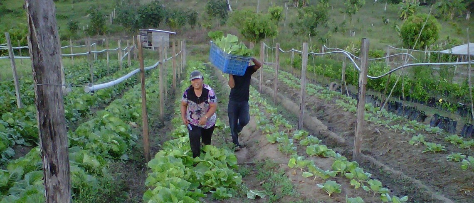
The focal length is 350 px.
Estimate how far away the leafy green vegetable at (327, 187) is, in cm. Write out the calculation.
Edge pixels: (316, 185), (341, 185)
Real span ≈ 29.2 cm
Span in the image = 341 - 316 = 25 px
Distance from the camera = focal length × real span / span in the image = 350 × 29.2 / 25 = 408.8 cm
